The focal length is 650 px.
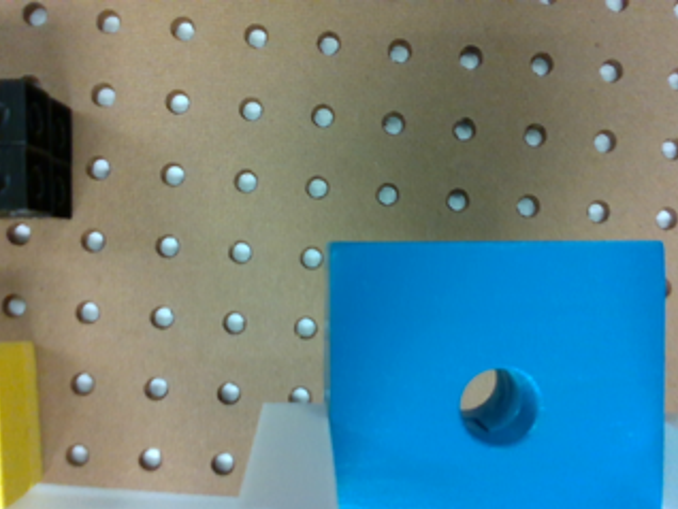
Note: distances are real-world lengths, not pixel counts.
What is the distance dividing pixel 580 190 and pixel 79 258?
0.18 metres

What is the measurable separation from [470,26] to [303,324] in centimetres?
12.2

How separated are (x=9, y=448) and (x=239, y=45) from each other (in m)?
0.15

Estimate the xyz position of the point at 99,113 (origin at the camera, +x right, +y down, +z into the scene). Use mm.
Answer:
(-83, -49, 229)

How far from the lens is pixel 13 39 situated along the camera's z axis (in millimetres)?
227

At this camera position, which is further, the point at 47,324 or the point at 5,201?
the point at 47,324

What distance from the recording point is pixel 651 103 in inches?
9.33

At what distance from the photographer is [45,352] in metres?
0.23

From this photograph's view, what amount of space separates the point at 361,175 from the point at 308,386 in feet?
0.26

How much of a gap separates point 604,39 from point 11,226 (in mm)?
219

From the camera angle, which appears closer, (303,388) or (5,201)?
(5,201)

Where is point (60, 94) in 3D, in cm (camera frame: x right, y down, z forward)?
(-9.6, -5.5, 22.8)

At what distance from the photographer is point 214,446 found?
234 millimetres

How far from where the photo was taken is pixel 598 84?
236mm

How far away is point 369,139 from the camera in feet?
0.76

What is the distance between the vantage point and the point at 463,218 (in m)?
0.23

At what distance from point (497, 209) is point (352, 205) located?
52 millimetres

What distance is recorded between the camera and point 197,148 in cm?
23.0

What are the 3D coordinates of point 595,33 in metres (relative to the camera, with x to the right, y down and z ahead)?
(0.092, -0.079, 0.235)

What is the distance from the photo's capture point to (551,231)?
236 mm
